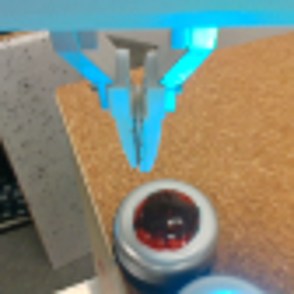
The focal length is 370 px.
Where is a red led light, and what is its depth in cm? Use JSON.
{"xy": [162, 225], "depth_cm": 22.4}
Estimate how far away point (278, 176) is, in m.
0.30
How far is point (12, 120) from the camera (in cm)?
109.9
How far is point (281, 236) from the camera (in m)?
0.27
